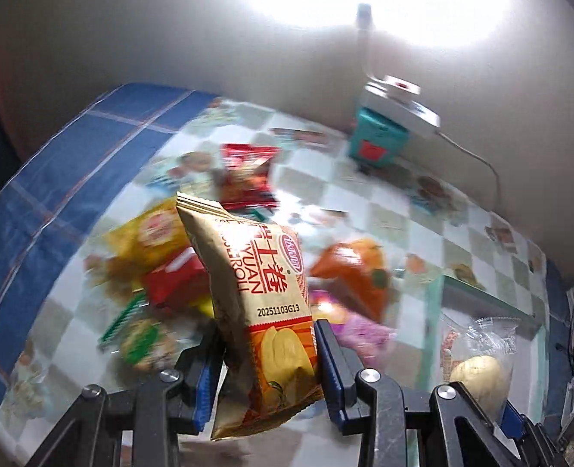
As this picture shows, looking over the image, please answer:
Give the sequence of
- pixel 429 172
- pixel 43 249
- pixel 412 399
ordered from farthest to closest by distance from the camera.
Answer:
pixel 429 172
pixel 43 249
pixel 412 399

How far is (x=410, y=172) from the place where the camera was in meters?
0.439

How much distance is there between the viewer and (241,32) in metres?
0.363

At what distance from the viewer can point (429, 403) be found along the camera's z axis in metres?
0.062

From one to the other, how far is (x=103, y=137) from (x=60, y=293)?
0.955 ft

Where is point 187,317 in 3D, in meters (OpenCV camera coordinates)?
(-0.097, 0.082, 0.238)

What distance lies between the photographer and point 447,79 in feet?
1.032

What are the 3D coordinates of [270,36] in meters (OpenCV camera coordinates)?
(-0.020, -0.337, 0.360)

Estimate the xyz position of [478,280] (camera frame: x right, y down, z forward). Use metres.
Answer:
(0.308, 0.066, 0.337)

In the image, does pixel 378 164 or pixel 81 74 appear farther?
pixel 81 74

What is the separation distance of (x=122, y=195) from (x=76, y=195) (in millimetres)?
83

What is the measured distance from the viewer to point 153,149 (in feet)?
1.179

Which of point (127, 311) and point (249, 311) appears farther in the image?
point (127, 311)

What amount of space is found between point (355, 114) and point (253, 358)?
1.492 ft

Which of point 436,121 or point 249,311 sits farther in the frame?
point 436,121

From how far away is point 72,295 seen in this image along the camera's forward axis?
218 mm

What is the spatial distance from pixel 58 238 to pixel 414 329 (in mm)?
463

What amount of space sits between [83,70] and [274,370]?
846mm

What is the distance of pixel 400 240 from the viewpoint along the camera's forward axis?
34.5 centimetres

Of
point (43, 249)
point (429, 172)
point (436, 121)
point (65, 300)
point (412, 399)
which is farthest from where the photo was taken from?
point (429, 172)

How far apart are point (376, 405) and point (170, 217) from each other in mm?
248

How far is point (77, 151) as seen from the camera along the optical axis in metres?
0.340

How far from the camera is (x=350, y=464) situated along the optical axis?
7.09 inches
